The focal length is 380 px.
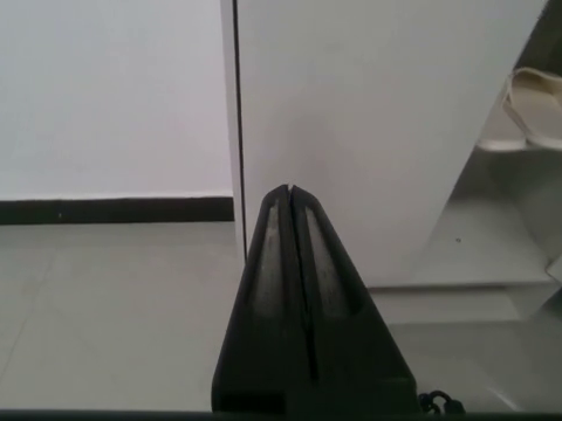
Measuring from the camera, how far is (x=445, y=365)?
0.54m

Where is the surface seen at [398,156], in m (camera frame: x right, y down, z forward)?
(0.098, -0.046, 0.327)

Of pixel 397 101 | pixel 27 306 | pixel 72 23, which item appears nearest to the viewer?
pixel 397 101

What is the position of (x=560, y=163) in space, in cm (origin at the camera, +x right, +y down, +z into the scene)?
(34.3, -5.8, 48.6)

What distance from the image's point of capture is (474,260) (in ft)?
1.68

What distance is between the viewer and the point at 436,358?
0.55 m

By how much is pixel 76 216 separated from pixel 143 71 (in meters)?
0.29

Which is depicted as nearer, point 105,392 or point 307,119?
point 307,119

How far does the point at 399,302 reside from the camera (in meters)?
0.58

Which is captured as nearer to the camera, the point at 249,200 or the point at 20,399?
the point at 249,200

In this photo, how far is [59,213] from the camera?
0.61m

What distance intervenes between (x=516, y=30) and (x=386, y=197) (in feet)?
0.52

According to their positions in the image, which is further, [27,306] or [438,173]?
[27,306]

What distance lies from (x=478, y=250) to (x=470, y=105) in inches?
11.24

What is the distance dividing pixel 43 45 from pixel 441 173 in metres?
0.48

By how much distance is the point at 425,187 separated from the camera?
356 millimetres

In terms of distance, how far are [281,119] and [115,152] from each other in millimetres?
365

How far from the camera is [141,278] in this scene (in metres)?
0.58

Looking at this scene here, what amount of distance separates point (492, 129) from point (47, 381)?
619mm

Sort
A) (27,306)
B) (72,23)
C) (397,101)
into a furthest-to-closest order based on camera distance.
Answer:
(27,306)
(72,23)
(397,101)

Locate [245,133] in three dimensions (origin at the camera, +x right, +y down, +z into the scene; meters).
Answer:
(-0.029, -0.060, 0.297)

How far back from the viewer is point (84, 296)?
561mm

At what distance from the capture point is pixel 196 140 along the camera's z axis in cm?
55.6
